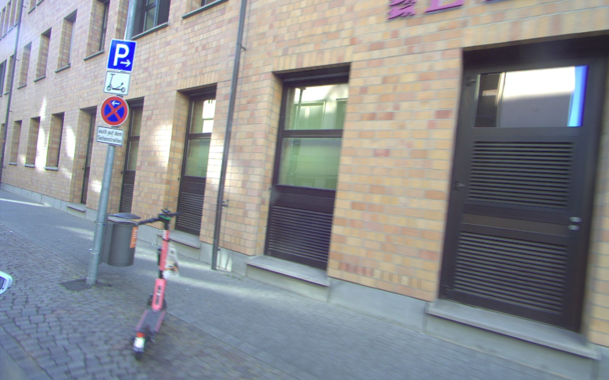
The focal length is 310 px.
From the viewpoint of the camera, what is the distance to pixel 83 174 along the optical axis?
11.0 meters

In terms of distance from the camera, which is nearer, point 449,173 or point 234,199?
point 449,173

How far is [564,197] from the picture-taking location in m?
3.64

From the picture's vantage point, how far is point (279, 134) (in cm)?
575

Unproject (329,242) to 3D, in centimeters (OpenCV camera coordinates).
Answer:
(38, 69, 510)

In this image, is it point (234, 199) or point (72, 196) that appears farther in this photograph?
point (72, 196)

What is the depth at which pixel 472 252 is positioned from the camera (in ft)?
13.3

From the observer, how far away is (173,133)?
728cm

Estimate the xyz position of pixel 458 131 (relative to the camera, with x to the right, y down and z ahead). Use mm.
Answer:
(2059, -878, 4232)

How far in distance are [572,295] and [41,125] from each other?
17.8 m

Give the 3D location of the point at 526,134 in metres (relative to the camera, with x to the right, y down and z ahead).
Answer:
(2.71, -0.76, 3.85)

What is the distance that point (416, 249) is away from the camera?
13.4 feet

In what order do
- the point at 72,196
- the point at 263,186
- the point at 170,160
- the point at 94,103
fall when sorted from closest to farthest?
the point at 263,186, the point at 170,160, the point at 94,103, the point at 72,196

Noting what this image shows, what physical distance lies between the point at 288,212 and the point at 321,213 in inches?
26.4

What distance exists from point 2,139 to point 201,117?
18.1 metres

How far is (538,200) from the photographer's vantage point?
12.4ft

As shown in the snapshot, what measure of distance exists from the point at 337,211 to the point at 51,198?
12.5 m

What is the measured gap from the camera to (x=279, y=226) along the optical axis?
18.5 feet

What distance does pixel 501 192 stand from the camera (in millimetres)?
4000

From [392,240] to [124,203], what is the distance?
8192 millimetres

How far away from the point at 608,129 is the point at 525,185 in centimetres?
92

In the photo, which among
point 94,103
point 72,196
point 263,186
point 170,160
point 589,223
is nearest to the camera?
point 589,223
